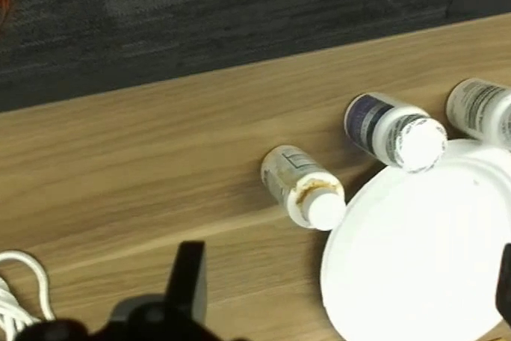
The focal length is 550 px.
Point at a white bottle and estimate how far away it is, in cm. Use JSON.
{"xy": [306, 191], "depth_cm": 37.1}
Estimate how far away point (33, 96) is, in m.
1.451
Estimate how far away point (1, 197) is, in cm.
40.7
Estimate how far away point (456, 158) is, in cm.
46.0
